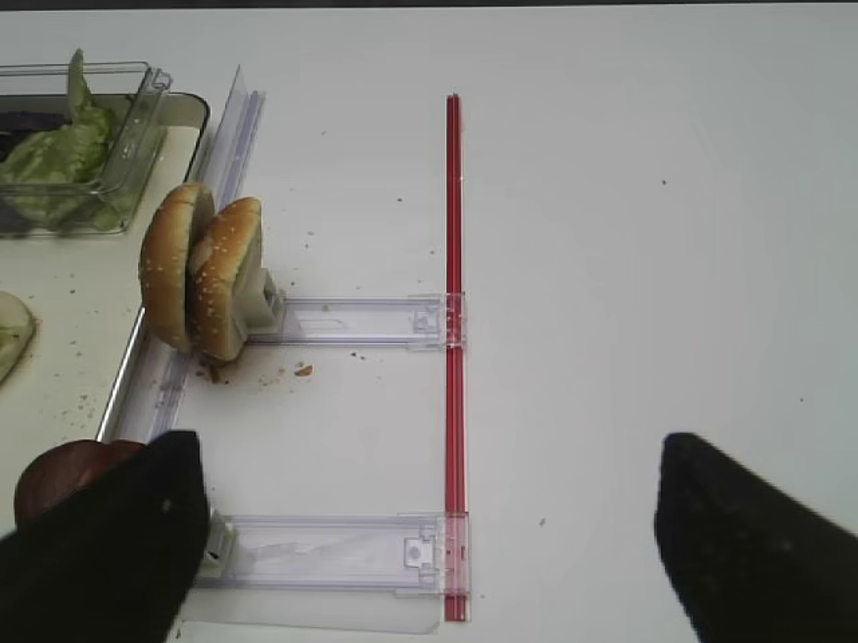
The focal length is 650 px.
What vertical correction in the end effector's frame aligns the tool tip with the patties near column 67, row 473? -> Down: 9.7 cm.
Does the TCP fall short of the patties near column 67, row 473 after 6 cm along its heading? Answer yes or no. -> Yes.
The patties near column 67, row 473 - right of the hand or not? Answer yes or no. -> No.
